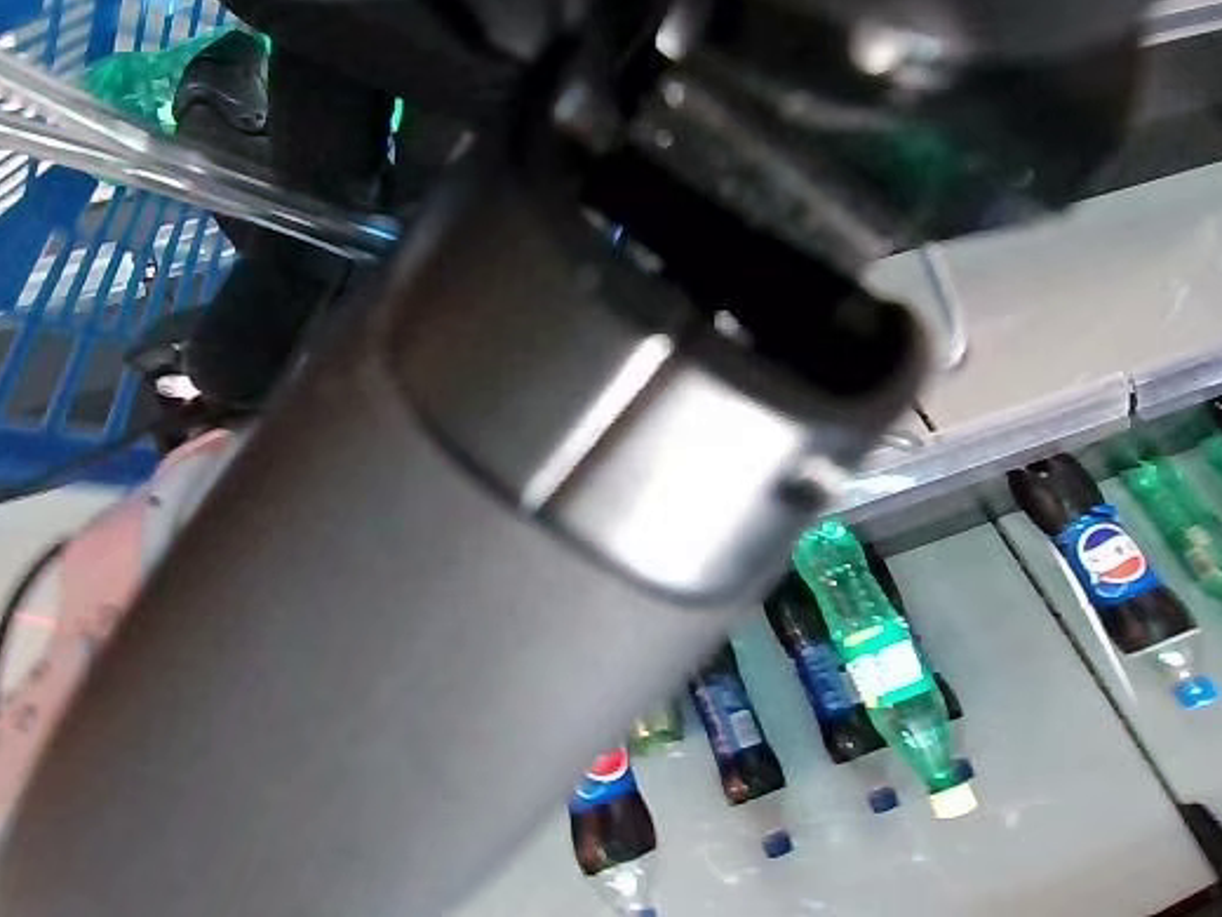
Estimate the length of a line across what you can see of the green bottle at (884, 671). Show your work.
Actual size ≈ 5.2 cm
Opposite edges: (857, 686), (918, 655)
Apparent size = sqrt((918 - 857)^2 + (686 - 655)^2) = 68 px
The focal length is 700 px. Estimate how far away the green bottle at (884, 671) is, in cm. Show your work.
Depth = focal length * actual size / apparent size = 700 * 5.2 / 68 = 53.5 cm
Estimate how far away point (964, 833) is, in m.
0.67
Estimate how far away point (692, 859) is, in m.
0.67
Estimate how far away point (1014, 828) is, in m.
0.67
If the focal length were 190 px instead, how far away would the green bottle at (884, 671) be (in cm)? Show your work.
Depth = focal length * actual size / apparent size = 190 * 5.2 / 68 = 14.5 cm
